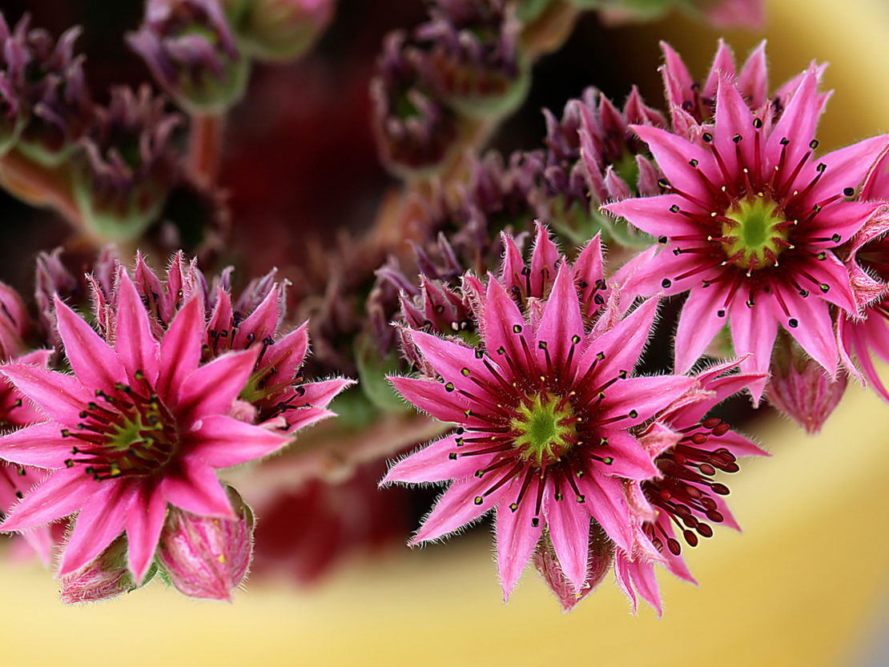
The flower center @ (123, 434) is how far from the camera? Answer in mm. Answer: 99
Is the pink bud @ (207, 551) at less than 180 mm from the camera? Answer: Yep
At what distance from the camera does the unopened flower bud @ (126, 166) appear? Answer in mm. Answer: 125
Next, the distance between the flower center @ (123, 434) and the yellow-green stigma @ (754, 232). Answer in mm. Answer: 47
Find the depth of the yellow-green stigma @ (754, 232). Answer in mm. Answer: 101
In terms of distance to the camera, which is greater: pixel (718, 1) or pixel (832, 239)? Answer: pixel (718, 1)
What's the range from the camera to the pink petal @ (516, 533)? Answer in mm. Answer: 97
